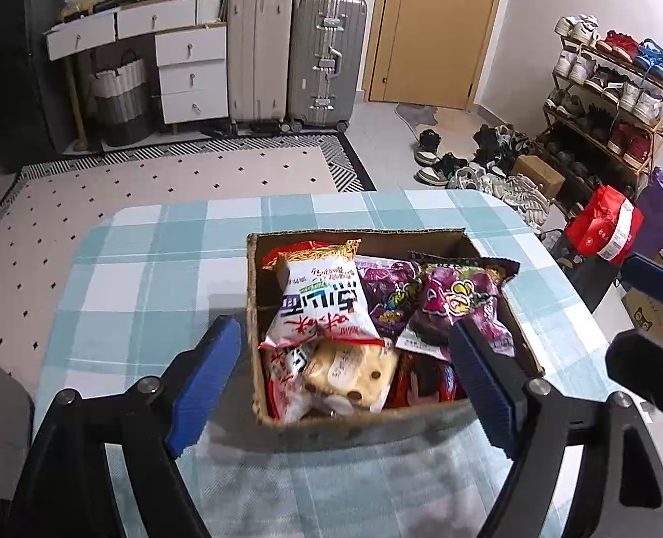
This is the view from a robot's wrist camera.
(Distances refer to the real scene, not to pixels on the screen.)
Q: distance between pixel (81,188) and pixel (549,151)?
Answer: Somewhere around 301.4 centimeters.
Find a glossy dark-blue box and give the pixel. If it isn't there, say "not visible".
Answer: not visible
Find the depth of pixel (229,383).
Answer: Roughly 32.0 centimeters.
